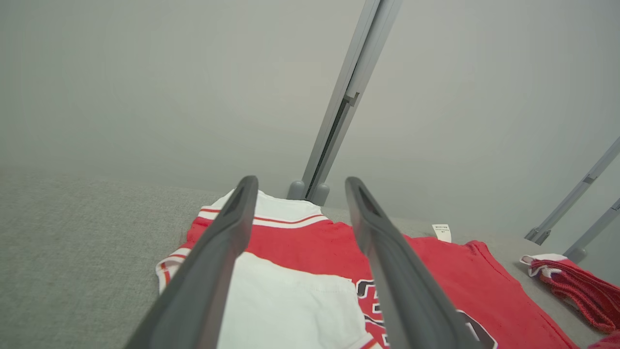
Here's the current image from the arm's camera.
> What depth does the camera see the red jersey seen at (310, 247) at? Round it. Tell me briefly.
The red jersey seen at (310, 247) appears at a camera distance of 10 inches.
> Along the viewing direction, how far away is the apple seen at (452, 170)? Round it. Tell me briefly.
I can't find the apple in this picture.
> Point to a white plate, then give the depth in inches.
No white plate in view, so I can't say.
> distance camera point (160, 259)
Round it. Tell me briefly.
The camera sees point (160, 259) at a depth of 8 inches.
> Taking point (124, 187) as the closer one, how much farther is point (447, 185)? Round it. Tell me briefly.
The depth gap between point (124, 187) and the farther point (447, 185) is 19 inches.
